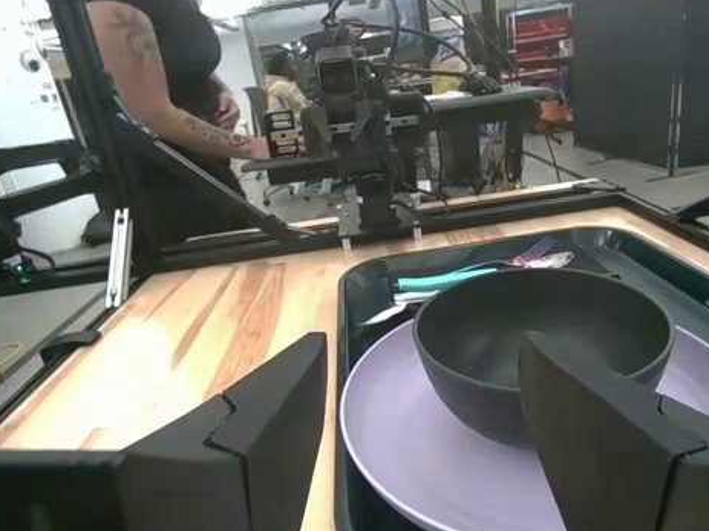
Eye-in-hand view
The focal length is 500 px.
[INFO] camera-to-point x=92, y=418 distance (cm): 43.6
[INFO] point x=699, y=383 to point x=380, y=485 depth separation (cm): 6.3
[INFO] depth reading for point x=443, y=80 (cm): 141.5
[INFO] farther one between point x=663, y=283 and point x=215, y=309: point x=215, y=309
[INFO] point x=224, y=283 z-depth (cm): 69.6
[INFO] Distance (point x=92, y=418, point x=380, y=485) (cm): 29.9
